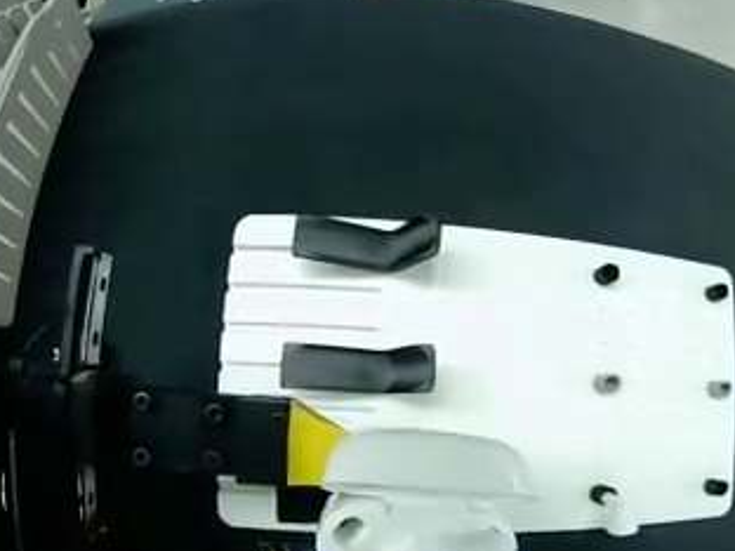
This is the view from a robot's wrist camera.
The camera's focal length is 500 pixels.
Depth of the spot at (232, 413) from the viewer in centimetres? -> Looks like 11.6 cm.
Need depth of the spot at (705, 335) from the camera. Answer in centimetres. -> Roughly 24.6 cm.
Which one is farther, camera-wise: the case at pixel (408, 547) or the spot at (201, 170)? -> The spot at (201, 170) is more distant.
I'm trying to figure out if the spot at (76, 495) or the spot at (323, 50) is closer to the camera. Which? -> The spot at (76, 495) is nearer.
Looking at this photo, what's the depth of the spot at (361, 455) in centimetres? -> I'd estimate 10.0 cm.
